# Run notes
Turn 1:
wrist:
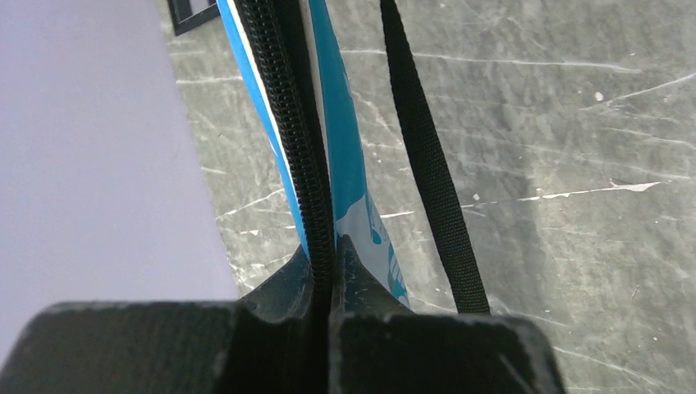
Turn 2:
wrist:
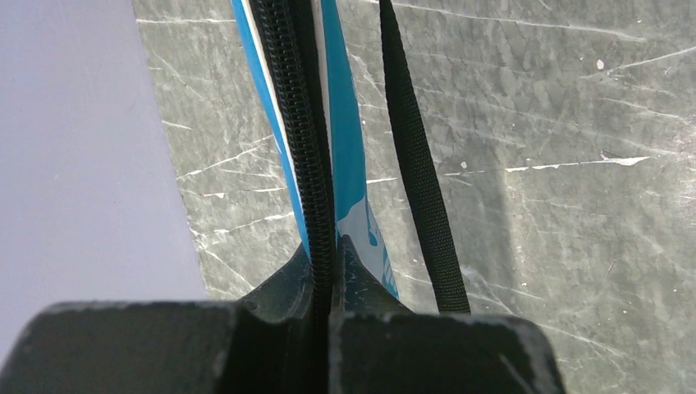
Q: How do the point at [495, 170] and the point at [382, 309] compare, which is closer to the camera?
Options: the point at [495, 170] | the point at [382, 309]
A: the point at [382, 309]
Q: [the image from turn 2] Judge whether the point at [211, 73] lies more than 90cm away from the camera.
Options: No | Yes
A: No
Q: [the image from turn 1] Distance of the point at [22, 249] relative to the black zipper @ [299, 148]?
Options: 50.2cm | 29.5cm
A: 50.2cm
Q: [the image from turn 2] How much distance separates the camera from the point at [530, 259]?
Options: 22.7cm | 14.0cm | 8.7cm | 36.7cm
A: 36.7cm
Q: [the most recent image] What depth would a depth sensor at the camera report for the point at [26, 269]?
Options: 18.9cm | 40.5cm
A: 40.5cm
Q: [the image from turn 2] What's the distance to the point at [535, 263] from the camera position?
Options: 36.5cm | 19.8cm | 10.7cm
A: 36.5cm
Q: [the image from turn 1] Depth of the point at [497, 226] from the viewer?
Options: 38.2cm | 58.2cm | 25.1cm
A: 38.2cm
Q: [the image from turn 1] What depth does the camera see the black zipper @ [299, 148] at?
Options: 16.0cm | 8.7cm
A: 8.7cm
